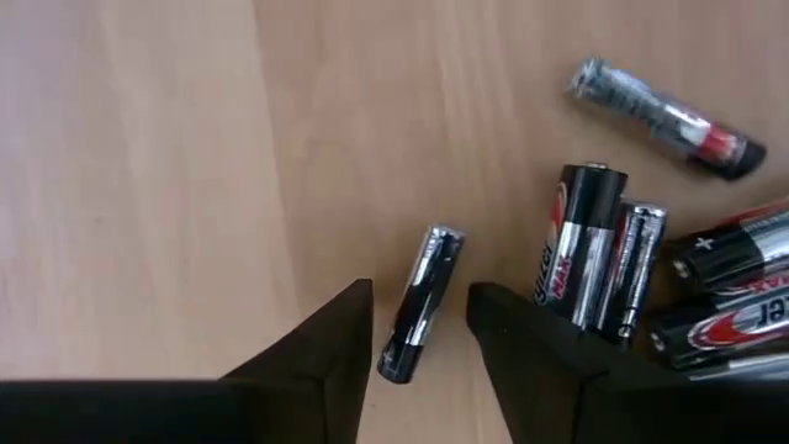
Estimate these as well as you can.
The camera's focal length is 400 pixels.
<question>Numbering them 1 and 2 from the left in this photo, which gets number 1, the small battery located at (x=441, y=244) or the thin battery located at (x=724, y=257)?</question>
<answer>the small battery</answer>
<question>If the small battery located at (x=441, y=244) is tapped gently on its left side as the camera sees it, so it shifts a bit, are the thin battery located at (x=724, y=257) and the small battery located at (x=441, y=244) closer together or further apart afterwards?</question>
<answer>closer together</answer>
